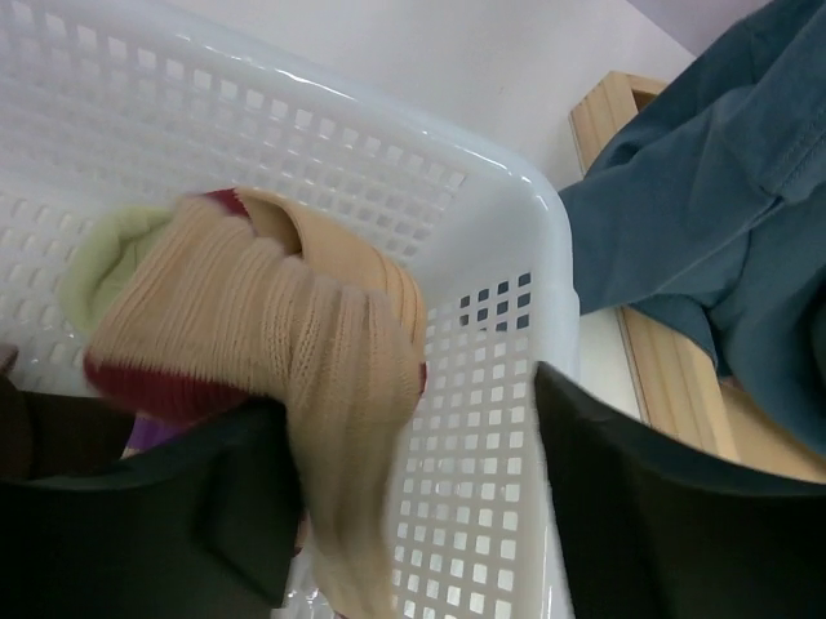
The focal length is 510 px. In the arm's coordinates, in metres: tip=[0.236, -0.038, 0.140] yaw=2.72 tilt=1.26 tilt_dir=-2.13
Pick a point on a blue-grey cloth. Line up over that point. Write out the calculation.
Blue-grey cloth: at (698, 212)
Where the gripper would land: (337, 423)
Gap right in the image ≈ 0.156 m
Gap up in the image ≈ 0.102 m
Image right, in the arm's axes = (cos(yaw), sin(yaw)) = (cos(2.72), sin(2.72)) = (-0.912, 0.409)
Image up, in the arm's axes = (-sin(yaw), cos(yaw)) = (-0.409, -0.912)
Move = gap right · image right + gap up · image up = 0.156 · (-0.912, 0.409) + 0.102 · (-0.409, -0.912) = (-0.184, -0.029) m
Goal = tip + move = (0.236, -0.038) + (-0.184, -0.029) = (0.052, -0.067) m
Length of the move = √((-0.184)² + (-0.029)²) = 0.186 m
Lined up before the move (within 0.02 m)? 0.186 ≥ 0.02, so no
